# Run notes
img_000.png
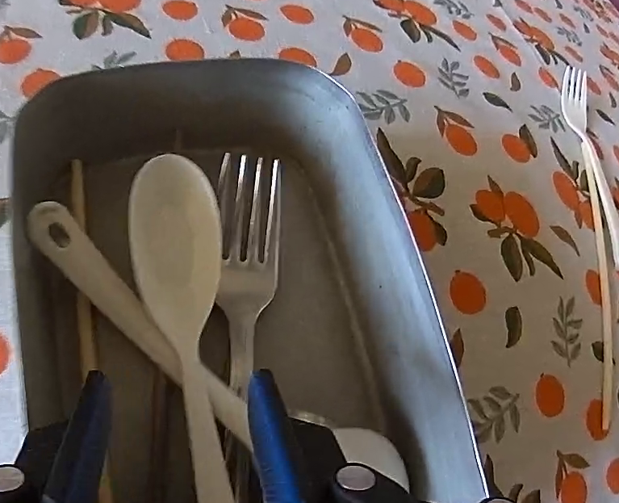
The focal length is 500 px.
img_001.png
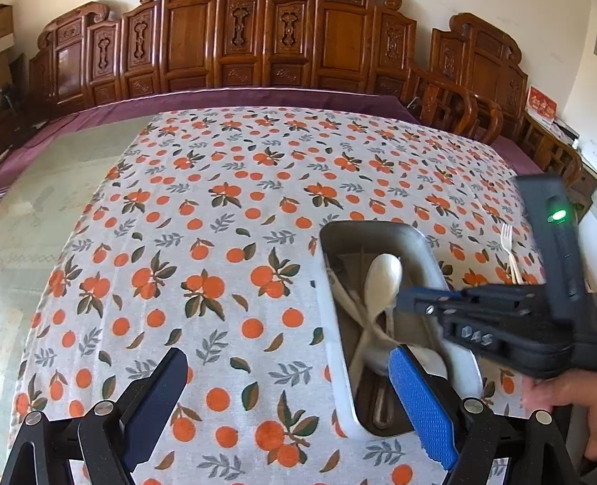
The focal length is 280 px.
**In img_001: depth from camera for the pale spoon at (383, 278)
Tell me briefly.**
The z-distance from the camera to the pale spoon at (383, 278) is 27.1 centimeters.

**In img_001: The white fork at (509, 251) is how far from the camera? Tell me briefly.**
The distance from the camera to the white fork at (509, 251) is 37.3 centimeters.

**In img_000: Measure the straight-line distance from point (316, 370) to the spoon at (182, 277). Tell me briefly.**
A string stretched from point (316, 370) to the spoon at (182, 277) would measure 6.3 centimeters.

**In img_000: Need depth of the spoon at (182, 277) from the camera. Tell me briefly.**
The distance between the lens and the spoon at (182, 277) is 16.2 centimeters.

